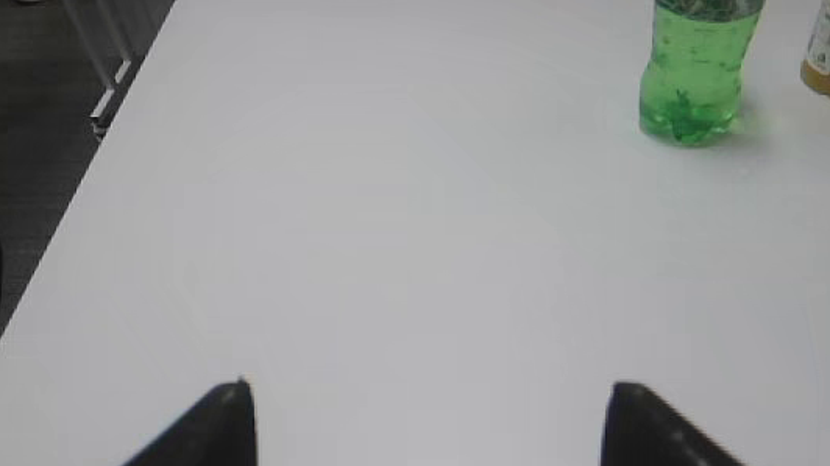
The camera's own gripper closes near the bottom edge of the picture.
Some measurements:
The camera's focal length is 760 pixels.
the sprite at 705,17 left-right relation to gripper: right
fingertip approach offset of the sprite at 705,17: 315 millimeters
